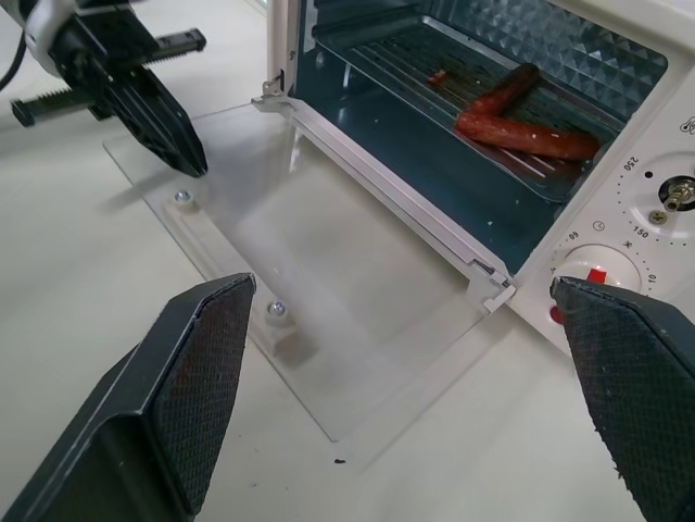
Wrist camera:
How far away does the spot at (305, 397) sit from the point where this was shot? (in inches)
9.6
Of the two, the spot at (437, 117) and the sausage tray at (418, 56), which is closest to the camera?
spot at (437, 117)
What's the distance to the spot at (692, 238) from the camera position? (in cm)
18.3
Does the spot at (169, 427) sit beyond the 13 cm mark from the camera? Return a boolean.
False
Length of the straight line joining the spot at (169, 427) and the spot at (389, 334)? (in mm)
225
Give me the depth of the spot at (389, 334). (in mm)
279
